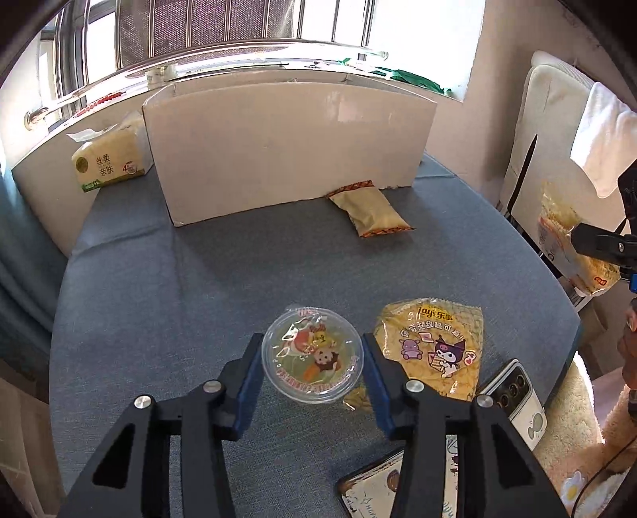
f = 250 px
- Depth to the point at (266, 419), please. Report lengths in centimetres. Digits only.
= 11.6
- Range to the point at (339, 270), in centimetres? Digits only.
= 18.7
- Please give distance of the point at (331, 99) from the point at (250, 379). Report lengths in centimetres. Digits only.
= 20.2
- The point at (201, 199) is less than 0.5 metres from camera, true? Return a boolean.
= true
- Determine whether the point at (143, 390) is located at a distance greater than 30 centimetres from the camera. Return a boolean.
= false
